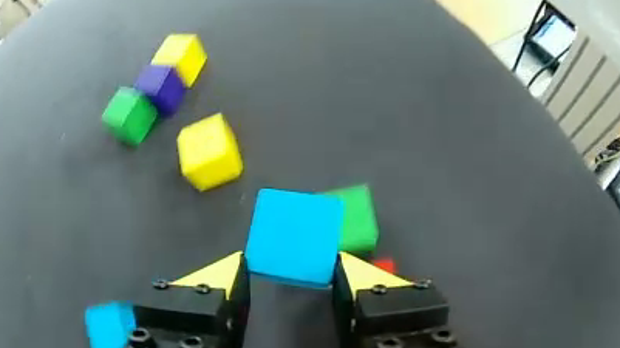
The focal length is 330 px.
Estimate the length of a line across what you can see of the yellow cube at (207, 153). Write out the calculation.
Physical size ~ 4.4 cm
Opposite edges: (195, 122), (219, 182)
Size in pixels = sqrt((219 - 195)**2 + (182 - 122)**2) = 65 px
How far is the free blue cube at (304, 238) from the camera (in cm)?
12.4
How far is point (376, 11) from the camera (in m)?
0.284
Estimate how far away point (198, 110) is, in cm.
26.0
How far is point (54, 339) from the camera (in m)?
0.174
